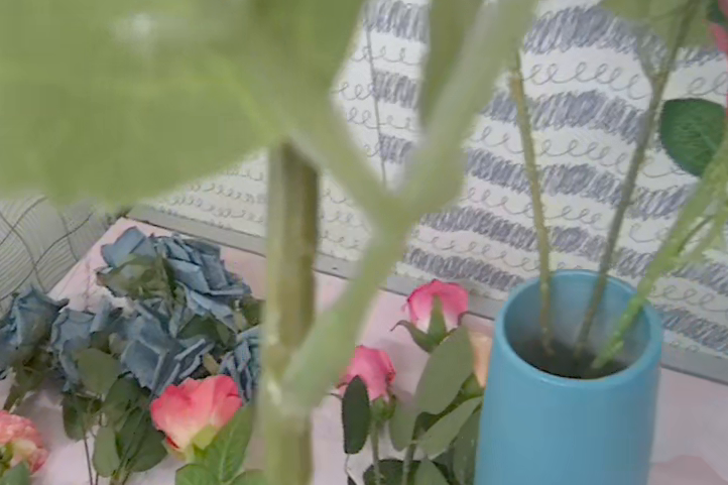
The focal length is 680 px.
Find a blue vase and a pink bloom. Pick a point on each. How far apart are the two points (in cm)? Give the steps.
Blue vase: pixel (568, 432), depth ≈ 30.4 cm
Pink bloom: pixel (192, 411), depth ≈ 53.5 cm
Difference in the image plane ≈ 19.7 cm
Depth difference = 53.5 - 30.4 = 23.1 cm
Straight-line distance = sqrt(difference in the image plane^2 + depth difference^2) = sqrt(19.7^2 + 23.1^2) = 30.4 cm
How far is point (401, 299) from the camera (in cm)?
64.4
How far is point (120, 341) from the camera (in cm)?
64.1
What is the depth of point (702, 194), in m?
0.27
